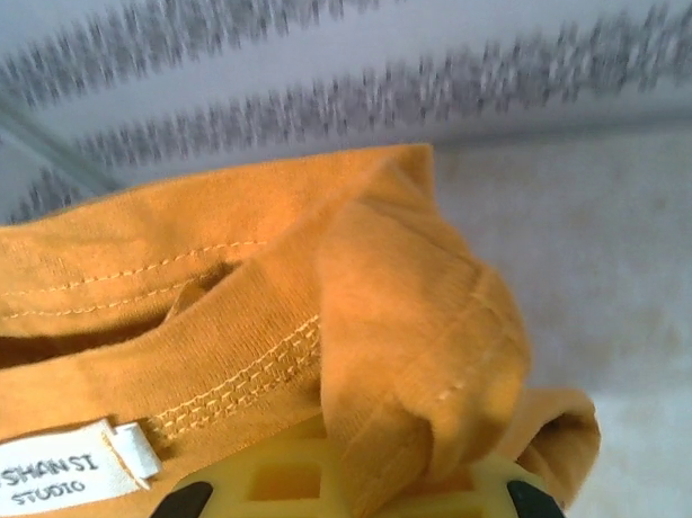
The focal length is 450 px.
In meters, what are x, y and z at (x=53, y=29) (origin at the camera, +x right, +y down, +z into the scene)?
(-0.325, -0.254, 0.495)

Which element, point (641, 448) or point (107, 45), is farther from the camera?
point (107, 45)

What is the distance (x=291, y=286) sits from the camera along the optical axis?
0.089m

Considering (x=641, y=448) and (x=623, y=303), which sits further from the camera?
(x=623, y=303)

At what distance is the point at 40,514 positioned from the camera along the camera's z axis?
0.342 ft

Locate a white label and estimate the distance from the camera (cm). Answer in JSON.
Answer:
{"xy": [58, 471], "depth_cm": 9.9}

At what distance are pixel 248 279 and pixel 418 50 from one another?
0.376 meters

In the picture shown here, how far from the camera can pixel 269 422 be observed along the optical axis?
0.093 metres

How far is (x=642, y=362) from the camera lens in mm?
305

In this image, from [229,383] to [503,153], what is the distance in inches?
16.71

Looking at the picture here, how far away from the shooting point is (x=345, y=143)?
0.534m

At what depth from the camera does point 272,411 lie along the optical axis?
0.092 metres

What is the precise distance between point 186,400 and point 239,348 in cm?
1.6

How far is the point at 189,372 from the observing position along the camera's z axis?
0.091 meters

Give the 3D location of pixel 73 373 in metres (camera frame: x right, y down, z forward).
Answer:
(-0.058, 0.024, 0.094)

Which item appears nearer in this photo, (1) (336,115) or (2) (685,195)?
(2) (685,195)

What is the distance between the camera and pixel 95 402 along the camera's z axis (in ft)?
0.309

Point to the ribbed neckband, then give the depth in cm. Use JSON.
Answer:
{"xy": [227, 353], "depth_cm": 9.0}

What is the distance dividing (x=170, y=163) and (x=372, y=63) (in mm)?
386
